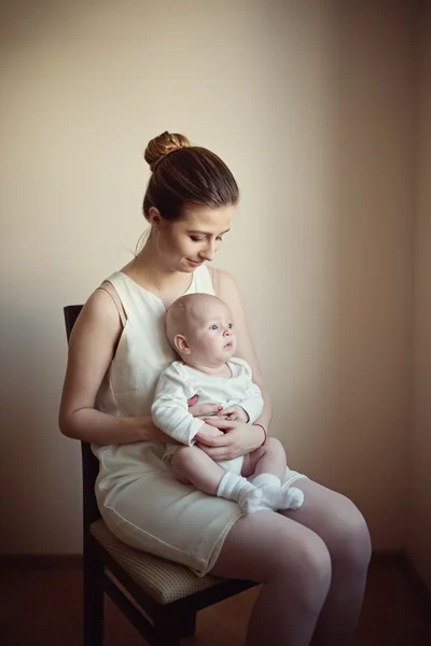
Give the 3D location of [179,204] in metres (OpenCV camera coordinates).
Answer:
(-0.08, -0.28, 1.44)

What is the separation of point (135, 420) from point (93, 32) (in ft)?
4.40

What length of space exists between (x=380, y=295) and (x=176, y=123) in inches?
36.2

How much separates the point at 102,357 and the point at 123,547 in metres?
0.44

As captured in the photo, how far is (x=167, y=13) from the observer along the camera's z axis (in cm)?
204

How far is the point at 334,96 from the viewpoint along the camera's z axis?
208 cm

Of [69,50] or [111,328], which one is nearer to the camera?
[111,328]

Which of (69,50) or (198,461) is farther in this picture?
(69,50)

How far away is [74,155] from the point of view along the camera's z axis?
6.81 ft

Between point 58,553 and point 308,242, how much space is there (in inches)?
57.6

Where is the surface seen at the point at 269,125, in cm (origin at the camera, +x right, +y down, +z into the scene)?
(18, -67, 208)

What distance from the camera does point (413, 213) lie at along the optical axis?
2.13m

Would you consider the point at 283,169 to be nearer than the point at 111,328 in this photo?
No

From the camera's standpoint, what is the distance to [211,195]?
1.43m

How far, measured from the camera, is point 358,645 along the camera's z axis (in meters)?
1.86

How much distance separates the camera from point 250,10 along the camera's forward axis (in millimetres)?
2043

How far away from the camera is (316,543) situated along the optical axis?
4.10 feet

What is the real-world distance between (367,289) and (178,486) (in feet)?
3.66

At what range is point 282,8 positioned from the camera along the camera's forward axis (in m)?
2.04

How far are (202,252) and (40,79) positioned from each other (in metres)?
1.00

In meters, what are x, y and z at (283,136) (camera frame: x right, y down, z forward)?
(0.23, -0.63, 2.09)
